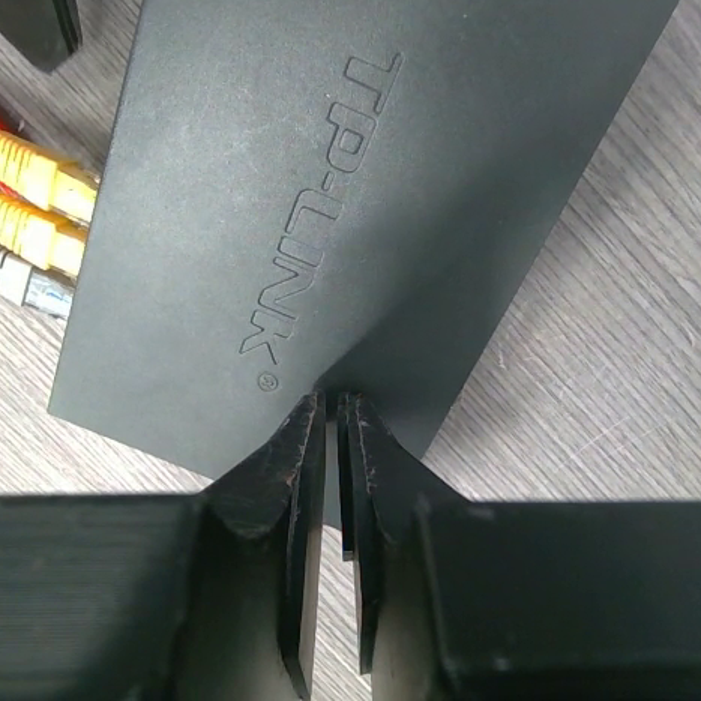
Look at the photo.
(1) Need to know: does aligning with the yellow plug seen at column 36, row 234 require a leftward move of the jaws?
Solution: yes
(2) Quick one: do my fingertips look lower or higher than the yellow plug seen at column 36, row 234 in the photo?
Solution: lower
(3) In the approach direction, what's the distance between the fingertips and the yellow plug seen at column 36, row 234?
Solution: ~3.3 cm
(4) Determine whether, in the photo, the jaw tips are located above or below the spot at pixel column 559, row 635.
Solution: above
